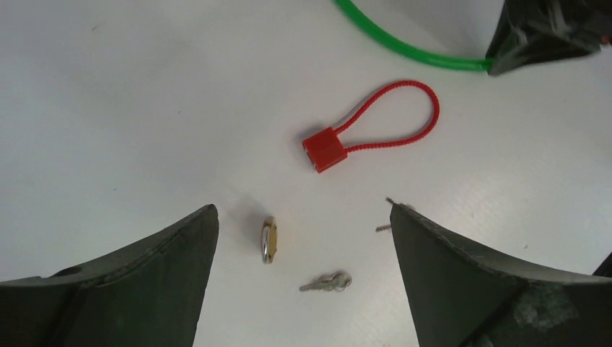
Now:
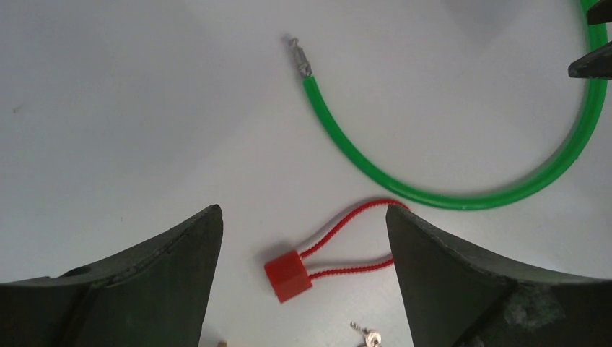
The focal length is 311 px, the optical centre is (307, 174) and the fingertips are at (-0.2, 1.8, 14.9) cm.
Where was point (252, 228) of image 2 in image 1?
[290, 112]
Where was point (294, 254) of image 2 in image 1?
[330, 130]
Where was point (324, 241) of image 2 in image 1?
[355, 118]
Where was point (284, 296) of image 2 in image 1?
[322, 164]
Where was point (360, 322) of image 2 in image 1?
[395, 197]
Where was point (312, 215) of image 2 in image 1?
[343, 97]
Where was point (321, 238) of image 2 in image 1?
[352, 116]
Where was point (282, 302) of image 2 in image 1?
[320, 172]
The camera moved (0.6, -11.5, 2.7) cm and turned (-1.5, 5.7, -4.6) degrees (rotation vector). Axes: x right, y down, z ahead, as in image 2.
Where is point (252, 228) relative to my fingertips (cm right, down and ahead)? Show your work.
Same point in image 1: (290, 112)
Lens distortion: small
With the camera's turn undone = (290, 112) rotated by (1.5, -5.7, 4.6) degrees = (264, 100)
Parallax in y = 100 - 228 = -128 px
Pixels from centre = 100 - 174 = -74 px
Depth = (focal length × move down - pixels from centre × move ahead) / parallax = (311 × (-11.5) - (-74) × 2.7) / (-128) = (-3576.5 - (-199.8)) / (-128) = -3376.7 / (-128) = 26.4 cm
Right of the camera = (x - centre x) × depth / focal length = (252 - 307) × 26.4 / 311 = -4.7 cm
Down from the camera = (y - centre y) × depth / focal length = (228 - 174) × 26.4 / 311 = 4.6 cm
From the fingertips = (right, down, depth) - fingertips = (-4.7, 4.6, 26.4) - (-0.2, 1.8, 14.9) = (-4.5, 2.8, 11.5) cm
Is that point where the fingertips would close? no
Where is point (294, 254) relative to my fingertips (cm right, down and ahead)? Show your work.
Same point in image 1: (330, 130)
Lens distortion: small
With the camera's turn undone = (330, 130) rotated by (1.5, -5.7, 4.6) degrees = (303, 123)
Parallax in y = 123 - 254 = -131 px
Pixels from centre = 123 - 174 = -51 px
Depth = (focal length × move down - pixels from centre × move ahead) / parallax = (311 × (-11.5) - (-51) × 2.7) / (-131) = (-3576.5 - (-137.7)) / (-131) = -3438.8 / (-131) = 26.3 cm
Right of the camera = (x - centre x) × depth / focal length = (294 - 307) × 26.3 / 311 = -1.1 cm
Down from the camera = (y - centre y) × depth / focal length = (254 - 174) × 26.3 / 311 = 6.8 cm
From the fingertips = (right, down, depth) - fingertips = (-1.1, 6.8, 26.3) - (-0.2, 1.8, 14.9) = (-0.9, 5.0, 11.4) cm
Is that point where the fingertips would close? no
